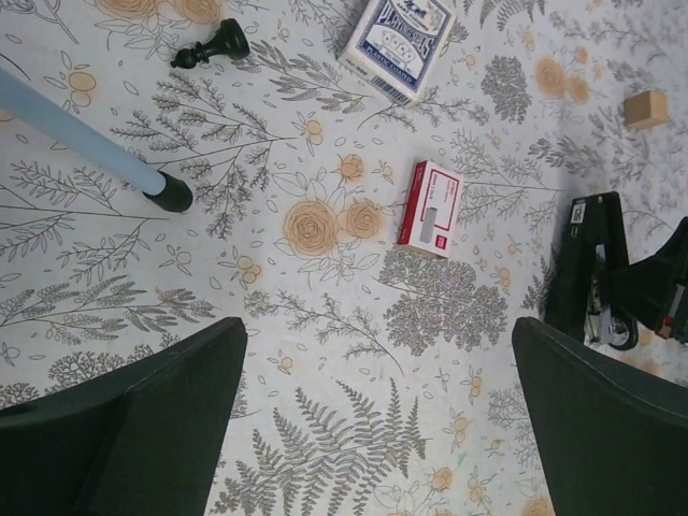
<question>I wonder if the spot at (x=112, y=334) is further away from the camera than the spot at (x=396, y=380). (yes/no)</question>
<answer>No</answer>
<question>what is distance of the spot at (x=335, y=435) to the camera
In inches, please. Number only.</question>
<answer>12.8</answer>
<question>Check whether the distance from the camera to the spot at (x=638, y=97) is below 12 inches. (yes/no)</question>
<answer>No</answer>
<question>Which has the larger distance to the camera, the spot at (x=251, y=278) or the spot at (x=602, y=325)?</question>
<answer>spot at (x=602, y=325)</answer>
